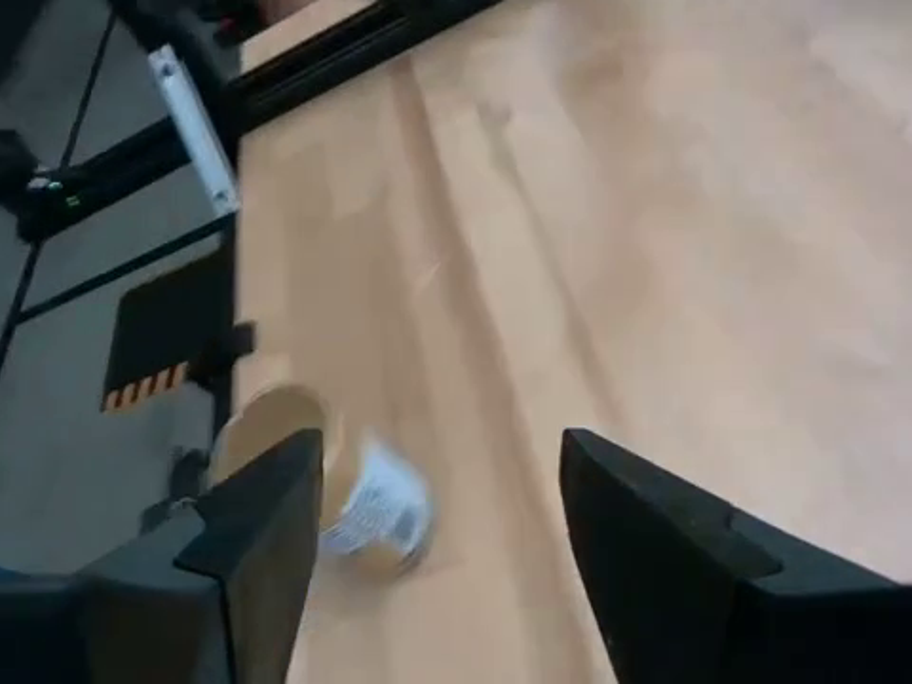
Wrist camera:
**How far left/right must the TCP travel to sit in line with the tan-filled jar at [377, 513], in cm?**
1.4 centimetres left

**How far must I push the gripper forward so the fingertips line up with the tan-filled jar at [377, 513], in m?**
approximately 0.129 metres

